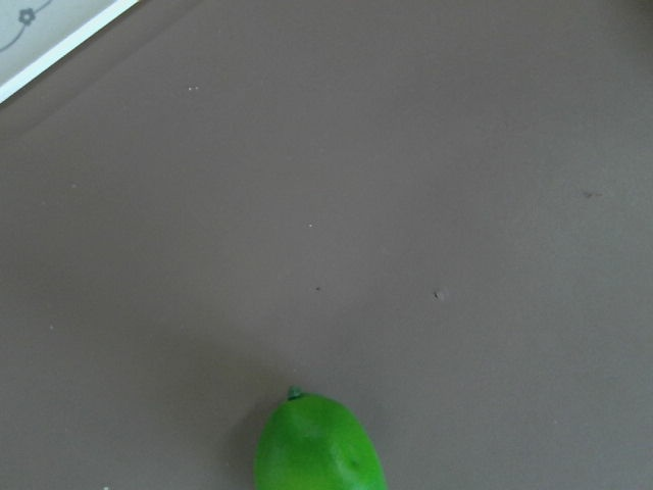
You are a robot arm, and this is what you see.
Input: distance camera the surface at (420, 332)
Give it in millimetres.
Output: 233mm
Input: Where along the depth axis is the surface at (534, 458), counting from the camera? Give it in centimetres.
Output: 22.1cm
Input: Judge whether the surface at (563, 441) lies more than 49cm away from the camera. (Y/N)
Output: N
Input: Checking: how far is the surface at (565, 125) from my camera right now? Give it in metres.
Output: 0.252m
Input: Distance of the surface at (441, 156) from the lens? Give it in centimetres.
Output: 25.0cm
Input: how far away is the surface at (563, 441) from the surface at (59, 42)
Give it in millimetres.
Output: 336mm
